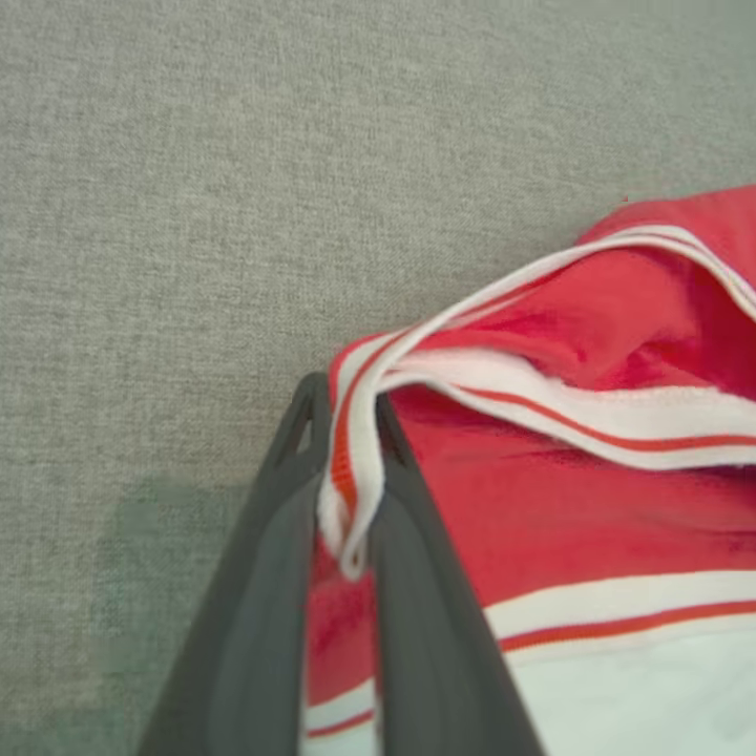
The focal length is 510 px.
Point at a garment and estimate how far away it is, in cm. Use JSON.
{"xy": [696, 405], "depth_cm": 14.3}
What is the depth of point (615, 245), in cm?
13.9
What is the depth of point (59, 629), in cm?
10.4
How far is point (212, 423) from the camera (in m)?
0.122
